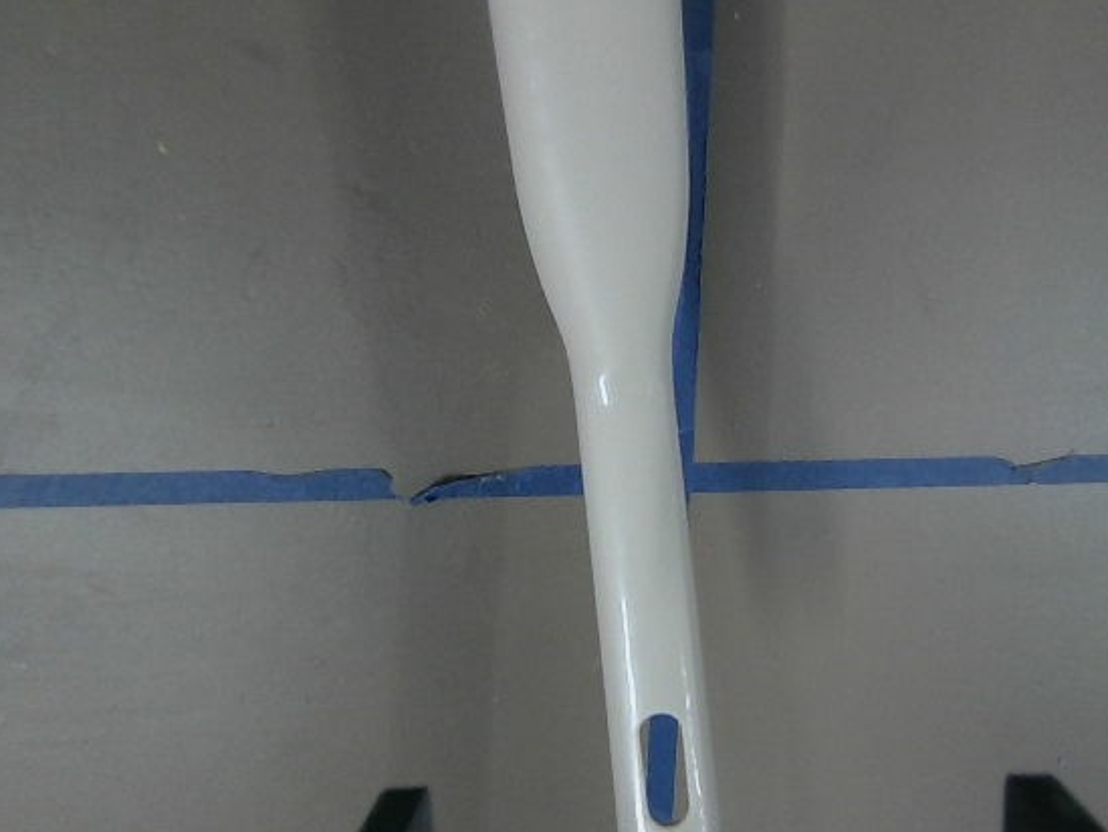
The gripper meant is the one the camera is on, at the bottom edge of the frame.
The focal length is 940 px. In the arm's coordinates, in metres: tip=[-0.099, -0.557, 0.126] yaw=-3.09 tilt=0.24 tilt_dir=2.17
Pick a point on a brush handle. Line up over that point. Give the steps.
Brush handle: pixel (586, 47)
Spot straight below the gripper: (665, 648)
Error right in the image ~ -0.012 m
Error up in the image ~ 0.127 m
Image right, in the arm's axes = (cos(yaw), sin(yaw)) = (cos(-3.09), sin(-3.09)) = (-0.999, -0.052)
Image up, in the arm's axes = (-sin(yaw), cos(yaw)) = (0.052, -0.999)
Move = error right * image right + error up * image up = -0.012 * (-0.999, -0.052) + 0.127 * (0.052, -0.999) = (0.019, -0.126) m
Goal = tip + move = (-0.099, -0.557) + (0.019, -0.126) = (-0.080, -0.683) m
Length of the move = sqrt(0.019**2 + (-0.126)**2) = 0.127 m
Already lined up (within 0.02 m)? 0.127 >= 0.02, so no
